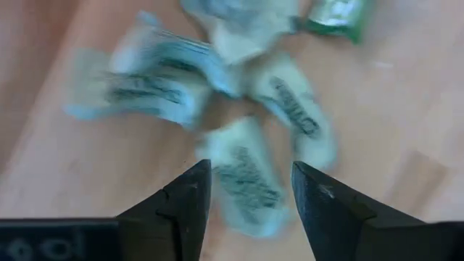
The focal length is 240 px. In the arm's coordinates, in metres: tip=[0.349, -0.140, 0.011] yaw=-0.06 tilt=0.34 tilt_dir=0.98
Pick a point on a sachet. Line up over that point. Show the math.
Sachet: at (246, 180)
Where the gripper would land: (253, 172)
Gap right in the picture ≈ -0.003 m
Gap up in the picture ≈ -0.005 m
Picture right, in the arm's axes = (cos(yaw), sin(yaw)) = (cos(-0.06), sin(-0.06)) = (0.998, -0.060)
Picture up, in the arm's axes = (-sin(yaw), cos(yaw)) = (0.060, 0.998)
Move = gap right × picture right + gap up × picture up = -0.003 × (0.998, -0.060) + (-0.005) × (0.060, 0.998) = (-0.003, -0.005) m
Goal = tip + move = (0.349, -0.140) + (-0.003, -0.005) = (0.346, -0.145) m
Length of the move = √((-0.003)² + (-0.005)²) = 0.006 m
Lined up before the move (within 0.02 m)? 0.006 < 0.02, so yes
